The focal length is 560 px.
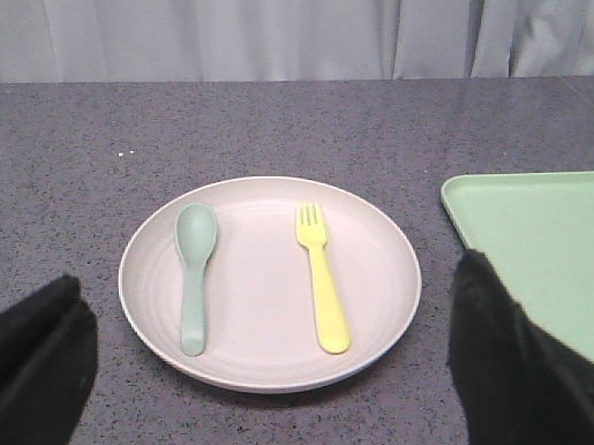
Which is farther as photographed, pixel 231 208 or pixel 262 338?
pixel 231 208

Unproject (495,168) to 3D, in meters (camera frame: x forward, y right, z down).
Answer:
(0.598, 0.208, -0.057)

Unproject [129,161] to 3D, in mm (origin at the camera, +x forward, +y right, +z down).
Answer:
(584, -174, -63)

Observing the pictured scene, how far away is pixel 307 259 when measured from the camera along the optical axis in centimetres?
47.3

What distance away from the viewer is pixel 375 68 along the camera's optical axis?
0.756m

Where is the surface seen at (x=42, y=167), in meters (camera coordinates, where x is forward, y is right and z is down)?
(0.572, -0.259, -0.056)

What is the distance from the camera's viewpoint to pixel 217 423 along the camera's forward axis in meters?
0.358

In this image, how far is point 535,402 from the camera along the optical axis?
0.271ft

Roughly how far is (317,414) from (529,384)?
0.299 meters

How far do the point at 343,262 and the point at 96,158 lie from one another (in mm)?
293

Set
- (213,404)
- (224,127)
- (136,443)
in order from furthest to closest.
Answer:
1. (224,127)
2. (213,404)
3. (136,443)

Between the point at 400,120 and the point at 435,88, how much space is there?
109mm

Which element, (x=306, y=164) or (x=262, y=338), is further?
(x=306, y=164)

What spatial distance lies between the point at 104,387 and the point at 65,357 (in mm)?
311

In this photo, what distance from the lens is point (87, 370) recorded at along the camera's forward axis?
0.098 m

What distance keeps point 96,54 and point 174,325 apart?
44.2cm

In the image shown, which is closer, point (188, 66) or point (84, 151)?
point (84, 151)

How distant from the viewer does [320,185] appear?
51.0cm

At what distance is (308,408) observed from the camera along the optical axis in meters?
0.369

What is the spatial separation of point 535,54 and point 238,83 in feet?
1.320

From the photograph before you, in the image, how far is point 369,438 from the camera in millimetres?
354

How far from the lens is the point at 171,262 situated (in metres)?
0.459

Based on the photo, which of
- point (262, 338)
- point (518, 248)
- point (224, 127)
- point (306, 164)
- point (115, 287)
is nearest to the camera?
point (262, 338)
